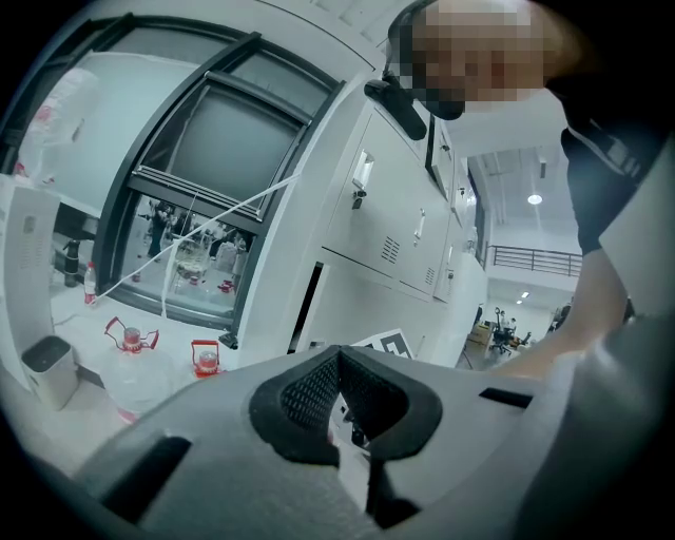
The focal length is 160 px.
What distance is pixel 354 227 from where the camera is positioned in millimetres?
356

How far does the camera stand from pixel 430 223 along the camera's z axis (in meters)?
0.556

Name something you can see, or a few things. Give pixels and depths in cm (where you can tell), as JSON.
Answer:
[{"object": "small metal handle", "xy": [363, 172], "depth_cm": 35.1}, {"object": "white bin", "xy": [47, 369]}, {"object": "large window", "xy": [210, 147]}, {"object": "dark slit", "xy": [307, 307], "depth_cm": 31.4}]

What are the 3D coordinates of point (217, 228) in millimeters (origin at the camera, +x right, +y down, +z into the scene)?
(-705, -229, 798)

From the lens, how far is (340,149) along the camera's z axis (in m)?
0.339

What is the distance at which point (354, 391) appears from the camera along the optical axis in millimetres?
83

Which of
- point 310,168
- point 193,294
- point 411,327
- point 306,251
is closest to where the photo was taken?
point 306,251

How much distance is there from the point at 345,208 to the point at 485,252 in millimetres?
6520

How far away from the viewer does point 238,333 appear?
807 millimetres

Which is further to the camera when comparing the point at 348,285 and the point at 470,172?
the point at 470,172

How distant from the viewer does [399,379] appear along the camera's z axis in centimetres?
6.5

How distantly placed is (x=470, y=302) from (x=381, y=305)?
3.035ft

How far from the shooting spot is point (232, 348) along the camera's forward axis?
27.31 inches

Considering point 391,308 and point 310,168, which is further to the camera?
point 310,168

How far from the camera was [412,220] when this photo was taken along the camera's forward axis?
1.590ft

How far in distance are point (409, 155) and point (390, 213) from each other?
0.250 metres

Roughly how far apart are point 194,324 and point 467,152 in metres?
2.888

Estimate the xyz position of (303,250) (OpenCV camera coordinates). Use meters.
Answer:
(-0.067, -0.033, 0.307)
